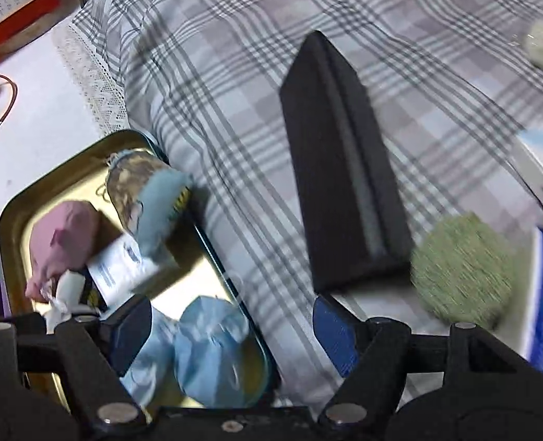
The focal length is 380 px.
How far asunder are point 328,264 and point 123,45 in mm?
383

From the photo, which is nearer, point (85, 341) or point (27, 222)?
point (85, 341)

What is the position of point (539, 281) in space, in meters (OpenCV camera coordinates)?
(0.131, 0.030, 0.156)

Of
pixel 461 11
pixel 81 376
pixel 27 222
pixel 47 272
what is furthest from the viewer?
pixel 27 222

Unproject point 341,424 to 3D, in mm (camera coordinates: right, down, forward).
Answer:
(12, 32, 56)

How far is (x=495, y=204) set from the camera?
0.764 ft

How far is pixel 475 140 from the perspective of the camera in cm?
25.8

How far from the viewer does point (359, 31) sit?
337 mm

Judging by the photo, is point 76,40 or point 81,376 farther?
point 76,40

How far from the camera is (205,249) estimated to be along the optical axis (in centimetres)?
31.5

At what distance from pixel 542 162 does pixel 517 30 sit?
19.6 centimetres

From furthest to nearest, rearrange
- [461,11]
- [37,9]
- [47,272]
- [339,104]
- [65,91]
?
1. [37,9]
2. [65,91]
3. [461,11]
4. [47,272]
5. [339,104]

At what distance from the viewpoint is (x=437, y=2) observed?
0.337 metres

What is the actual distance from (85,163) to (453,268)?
0.367 meters

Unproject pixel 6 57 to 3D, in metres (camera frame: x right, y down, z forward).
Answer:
(-0.534, -0.332, 0.607)

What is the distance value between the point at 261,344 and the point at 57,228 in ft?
0.625

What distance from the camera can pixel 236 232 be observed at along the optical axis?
0.946 feet

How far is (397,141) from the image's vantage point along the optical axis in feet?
0.894

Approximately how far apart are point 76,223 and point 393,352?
11.43 inches

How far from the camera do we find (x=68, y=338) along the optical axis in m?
0.079

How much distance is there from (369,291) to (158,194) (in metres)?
0.174

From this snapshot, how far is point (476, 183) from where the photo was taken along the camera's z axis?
0.243m

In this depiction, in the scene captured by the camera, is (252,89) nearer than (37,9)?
Yes
